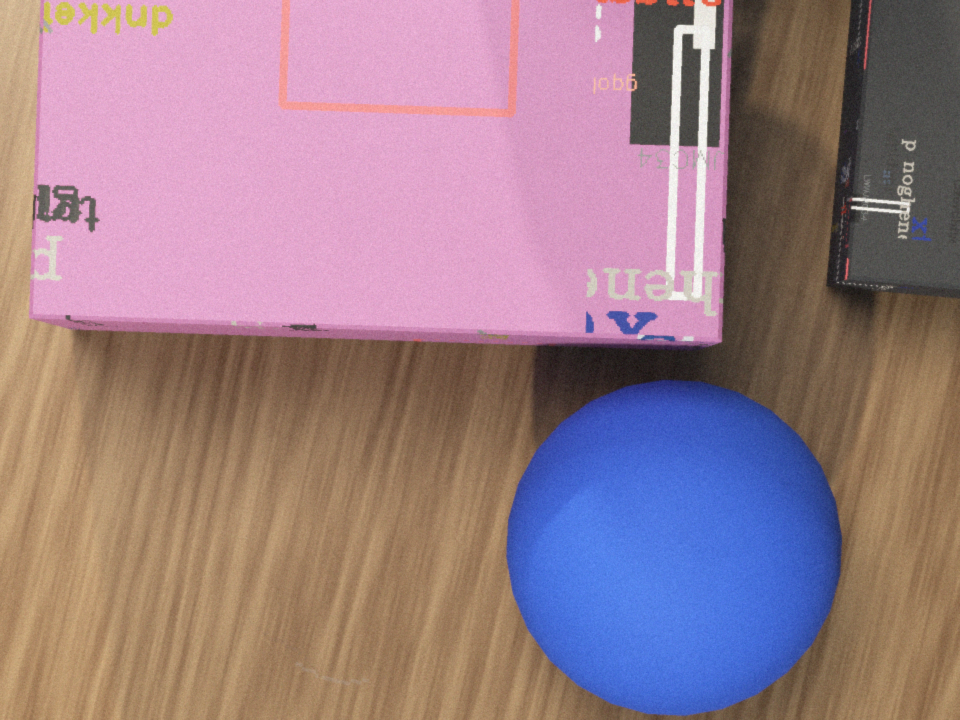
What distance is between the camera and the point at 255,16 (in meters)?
0.69

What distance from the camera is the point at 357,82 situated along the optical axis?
690 mm

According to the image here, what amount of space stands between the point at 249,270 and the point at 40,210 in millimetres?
41

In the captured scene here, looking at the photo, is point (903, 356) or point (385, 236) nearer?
point (385, 236)

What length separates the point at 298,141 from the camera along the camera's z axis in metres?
0.69

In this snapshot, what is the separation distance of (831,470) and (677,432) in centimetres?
6.9

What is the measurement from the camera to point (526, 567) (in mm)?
717

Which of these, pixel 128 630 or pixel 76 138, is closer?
pixel 76 138

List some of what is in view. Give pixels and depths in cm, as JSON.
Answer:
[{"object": "ball", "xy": [674, 547], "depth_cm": 69.8}]

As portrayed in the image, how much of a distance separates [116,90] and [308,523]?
0.12 meters

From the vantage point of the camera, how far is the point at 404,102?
0.69 metres

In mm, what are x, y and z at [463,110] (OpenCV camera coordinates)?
(-3, -47, 690)

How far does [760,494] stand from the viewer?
2.312 feet

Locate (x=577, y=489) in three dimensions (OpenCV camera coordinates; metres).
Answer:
(0.019, 0.025, 0.708)

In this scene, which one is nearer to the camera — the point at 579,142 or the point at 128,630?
the point at 579,142

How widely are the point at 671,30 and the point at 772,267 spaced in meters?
0.09

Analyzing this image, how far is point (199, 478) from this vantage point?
2.509 ft

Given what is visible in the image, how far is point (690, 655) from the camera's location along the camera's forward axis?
70.5 centimetres
